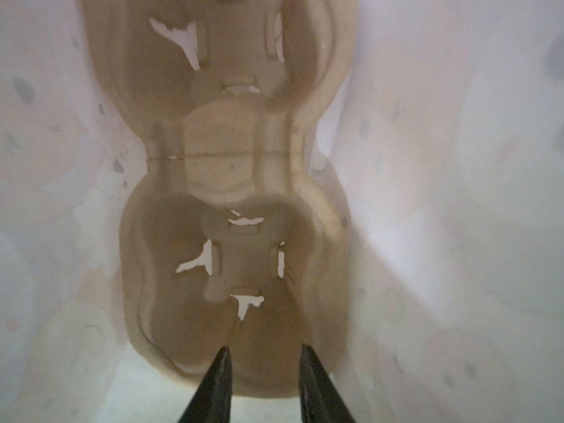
Determine whether the spot at pixel (202,376) or the spot at pixel (310,352) is closer to the camera.
The spot at pixel (310,352)

For this image, determine the depth of the spot at pixel (229,395). [inches]
About 3.1 in

Please tell me whether the spot at pixel (131,297) or the spot at pixel (317,394) is farther from the camera.
The spot at pixel (131,297)

Distance of the spot at pixel (235,381) from the lens? [inches]
About 4.4 in

